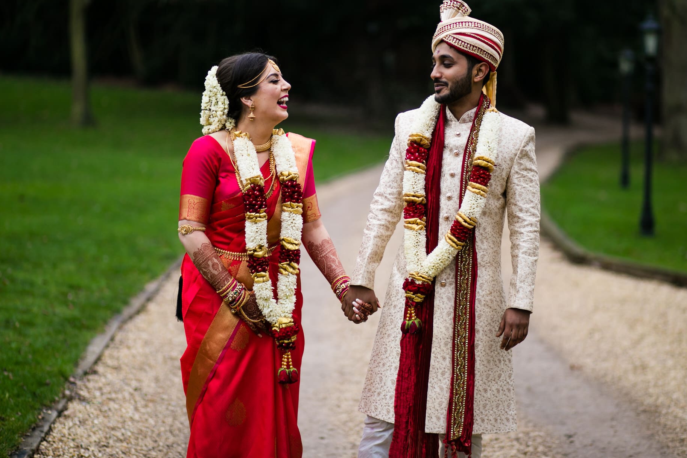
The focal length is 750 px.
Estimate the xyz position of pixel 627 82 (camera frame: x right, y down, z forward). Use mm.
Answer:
(6694, -3438, 17691)

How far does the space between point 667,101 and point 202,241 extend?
21984 mm

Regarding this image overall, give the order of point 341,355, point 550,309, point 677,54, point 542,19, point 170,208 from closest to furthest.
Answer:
point 341,355
point 550,309
point 170,208
point 677,54
point 542,19

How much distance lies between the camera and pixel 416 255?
3.33 m

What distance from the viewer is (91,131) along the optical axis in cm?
2277

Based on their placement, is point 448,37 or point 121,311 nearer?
point 448,37

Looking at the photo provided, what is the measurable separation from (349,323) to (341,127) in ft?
72.8

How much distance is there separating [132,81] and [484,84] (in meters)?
38.5

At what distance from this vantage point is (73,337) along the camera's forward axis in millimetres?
5893

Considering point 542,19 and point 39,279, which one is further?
point 542,19

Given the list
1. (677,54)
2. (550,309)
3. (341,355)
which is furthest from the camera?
(677,54)

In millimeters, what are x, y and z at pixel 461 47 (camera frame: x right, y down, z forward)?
(511, -785, 3261)

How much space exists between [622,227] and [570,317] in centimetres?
543

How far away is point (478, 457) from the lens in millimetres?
3421

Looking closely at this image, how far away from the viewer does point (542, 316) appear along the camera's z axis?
24.7ft

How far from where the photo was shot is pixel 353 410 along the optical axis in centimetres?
511

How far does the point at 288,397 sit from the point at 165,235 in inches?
286

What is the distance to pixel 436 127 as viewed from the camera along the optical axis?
343 cm

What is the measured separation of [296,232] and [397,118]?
716mm

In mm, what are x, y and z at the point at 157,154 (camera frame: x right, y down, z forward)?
(-4881, -1961, 19757)

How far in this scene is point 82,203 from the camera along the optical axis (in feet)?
39.3

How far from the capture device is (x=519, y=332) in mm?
3247

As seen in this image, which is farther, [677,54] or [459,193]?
[677,54]
